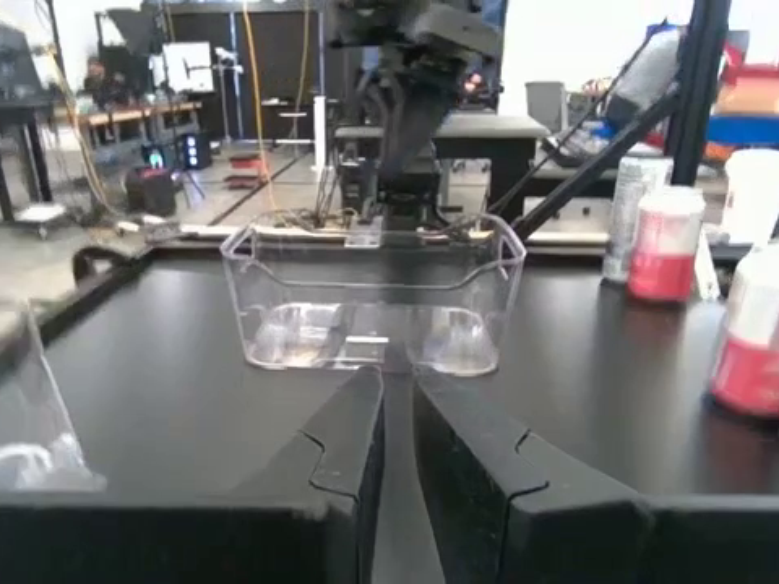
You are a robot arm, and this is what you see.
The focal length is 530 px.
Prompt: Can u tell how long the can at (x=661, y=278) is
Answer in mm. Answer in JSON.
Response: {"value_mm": 132}

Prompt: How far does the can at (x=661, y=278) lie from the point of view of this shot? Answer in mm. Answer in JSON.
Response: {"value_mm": 604}

